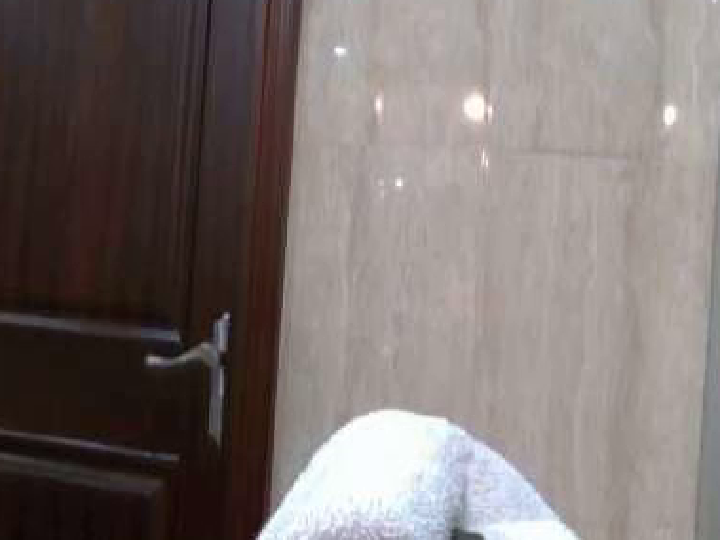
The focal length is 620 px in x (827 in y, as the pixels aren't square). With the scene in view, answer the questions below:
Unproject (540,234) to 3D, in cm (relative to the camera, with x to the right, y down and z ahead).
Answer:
(21.8, -3.1, 74.0)

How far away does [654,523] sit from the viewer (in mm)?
674

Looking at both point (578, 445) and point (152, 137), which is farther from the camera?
point (152, 137)

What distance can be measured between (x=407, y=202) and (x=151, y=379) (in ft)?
1.50

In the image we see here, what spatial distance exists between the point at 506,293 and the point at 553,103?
0.590 feet

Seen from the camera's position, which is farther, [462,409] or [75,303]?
[75,303]

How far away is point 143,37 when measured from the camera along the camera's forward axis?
1011mm

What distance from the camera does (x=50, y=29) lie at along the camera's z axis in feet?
3.46

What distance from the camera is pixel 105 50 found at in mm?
1027

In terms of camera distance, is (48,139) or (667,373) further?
(48,139)

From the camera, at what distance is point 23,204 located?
40.91 inches

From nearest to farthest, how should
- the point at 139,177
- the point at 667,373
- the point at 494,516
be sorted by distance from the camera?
the point at 494,516 → the point at 667,373 → the point at 139,177

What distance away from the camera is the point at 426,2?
0.80 metres

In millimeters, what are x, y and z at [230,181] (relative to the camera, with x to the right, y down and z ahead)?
(-190, -97, 953)

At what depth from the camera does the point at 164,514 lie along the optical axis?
0.93 metres

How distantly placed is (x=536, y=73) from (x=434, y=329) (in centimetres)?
26.3

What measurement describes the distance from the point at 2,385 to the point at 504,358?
0.80m

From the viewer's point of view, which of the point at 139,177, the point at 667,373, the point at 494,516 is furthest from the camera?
the point at 139,177

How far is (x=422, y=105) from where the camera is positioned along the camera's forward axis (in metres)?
0.79

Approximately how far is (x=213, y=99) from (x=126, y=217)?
19.5cm

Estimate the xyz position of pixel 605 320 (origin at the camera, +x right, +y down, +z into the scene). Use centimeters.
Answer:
(28.9, 4.4, 71.1)

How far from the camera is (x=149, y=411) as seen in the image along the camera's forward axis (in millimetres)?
954

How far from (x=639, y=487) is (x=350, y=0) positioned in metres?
0.57
